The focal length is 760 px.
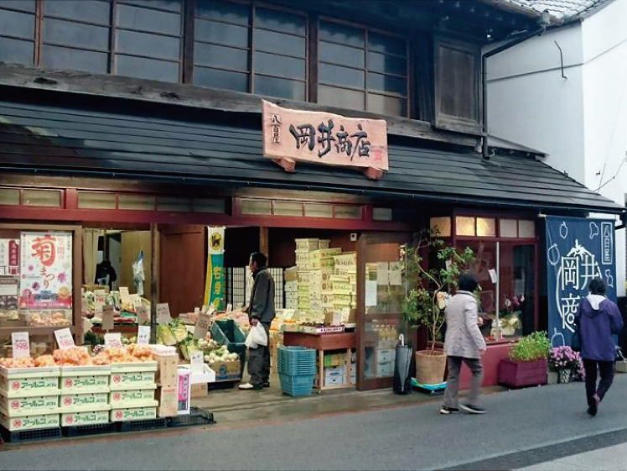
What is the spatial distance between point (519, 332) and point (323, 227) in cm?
460

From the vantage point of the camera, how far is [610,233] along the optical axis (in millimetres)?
14403

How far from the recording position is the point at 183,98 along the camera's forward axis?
10791 mm

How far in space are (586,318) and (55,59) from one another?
7868mm

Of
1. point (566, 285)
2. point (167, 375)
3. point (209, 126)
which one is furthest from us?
point (566, 285)

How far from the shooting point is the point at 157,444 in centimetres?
808

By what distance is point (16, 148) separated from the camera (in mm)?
8431

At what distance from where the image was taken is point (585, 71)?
15.6m

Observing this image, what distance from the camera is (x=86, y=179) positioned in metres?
9.05

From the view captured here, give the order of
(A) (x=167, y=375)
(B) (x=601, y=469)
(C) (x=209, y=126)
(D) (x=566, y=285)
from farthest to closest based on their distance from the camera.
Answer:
(D) (x=566, y=285) > (C) (x=209, y=126) > (A) (x=167, y=375) > (B) (x=601, y=469)

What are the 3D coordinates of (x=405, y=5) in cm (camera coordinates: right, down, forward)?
(158, -396, 1308)

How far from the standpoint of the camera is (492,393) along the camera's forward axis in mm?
11764

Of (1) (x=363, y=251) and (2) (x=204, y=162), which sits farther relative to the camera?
(1) (x=363, y=251)

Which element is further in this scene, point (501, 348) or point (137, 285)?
point (137, 285)

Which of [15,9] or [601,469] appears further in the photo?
[15,9]

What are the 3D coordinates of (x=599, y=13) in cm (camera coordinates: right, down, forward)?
(596, -463, 1590)

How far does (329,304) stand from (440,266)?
1921 millimetres

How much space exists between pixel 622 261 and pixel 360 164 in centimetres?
771

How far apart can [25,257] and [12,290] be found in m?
0.41

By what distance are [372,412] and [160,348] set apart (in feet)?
9.81

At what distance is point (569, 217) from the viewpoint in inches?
548

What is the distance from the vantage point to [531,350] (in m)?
12.3

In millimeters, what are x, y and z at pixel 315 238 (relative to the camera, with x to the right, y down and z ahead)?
(35, 57, 12910)
